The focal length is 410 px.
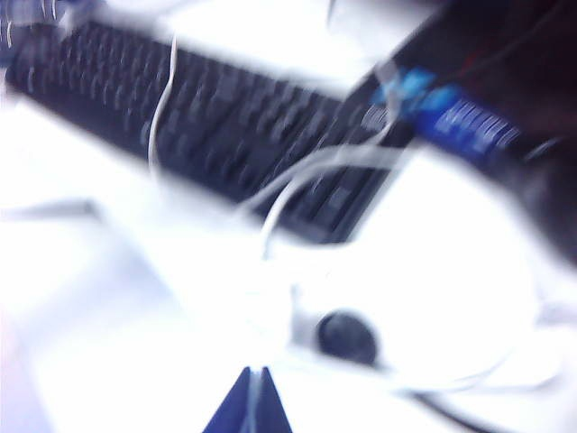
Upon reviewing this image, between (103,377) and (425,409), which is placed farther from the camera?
(103,377)

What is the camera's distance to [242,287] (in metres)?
0.305

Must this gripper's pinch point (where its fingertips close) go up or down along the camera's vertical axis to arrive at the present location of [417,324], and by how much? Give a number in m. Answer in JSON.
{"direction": "down", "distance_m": 0.028}

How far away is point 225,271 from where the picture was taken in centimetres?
31.5

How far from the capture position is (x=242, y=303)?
0.298 metres

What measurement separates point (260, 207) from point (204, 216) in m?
0.051

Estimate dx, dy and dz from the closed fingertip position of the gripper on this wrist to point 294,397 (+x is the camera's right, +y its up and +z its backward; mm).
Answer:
(9, -67, -140)

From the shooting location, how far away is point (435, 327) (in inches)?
9.59

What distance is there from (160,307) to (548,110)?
0.375 meters

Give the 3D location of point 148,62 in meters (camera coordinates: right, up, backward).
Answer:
(-0.156, 0.164, -0.442)

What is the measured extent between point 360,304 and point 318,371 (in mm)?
47

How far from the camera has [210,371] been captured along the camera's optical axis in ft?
1.075

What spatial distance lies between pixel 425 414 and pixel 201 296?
0.170 m

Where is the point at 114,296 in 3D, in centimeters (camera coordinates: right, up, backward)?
(-16.3, -7.4, -37.6)

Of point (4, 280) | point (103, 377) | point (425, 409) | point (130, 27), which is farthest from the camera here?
point (130, 27)

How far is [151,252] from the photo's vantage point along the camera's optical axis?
13.33 inches

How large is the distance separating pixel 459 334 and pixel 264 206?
0.551 ft

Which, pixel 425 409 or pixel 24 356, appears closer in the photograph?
pixel 425 409

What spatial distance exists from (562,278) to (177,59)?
0.401 metres

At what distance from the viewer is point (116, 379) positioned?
33.4 cm

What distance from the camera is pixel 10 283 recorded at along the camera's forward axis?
39.8 cm

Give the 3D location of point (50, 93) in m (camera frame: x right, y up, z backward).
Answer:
(-0.266, 0.133, -0.450)

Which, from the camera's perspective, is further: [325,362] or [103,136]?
[103,136]

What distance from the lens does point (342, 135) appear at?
0.350 m

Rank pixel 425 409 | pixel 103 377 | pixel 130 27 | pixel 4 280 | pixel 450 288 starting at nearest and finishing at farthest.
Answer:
1. pixel 425 409
2. pixel 450 288
3. pixel 103 377
4. pixel 4 280
5. pixel 130 27

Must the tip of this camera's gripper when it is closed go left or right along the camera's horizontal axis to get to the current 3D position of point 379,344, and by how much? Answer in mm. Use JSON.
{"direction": "right", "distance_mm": 59}

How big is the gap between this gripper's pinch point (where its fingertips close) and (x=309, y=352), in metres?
0.163
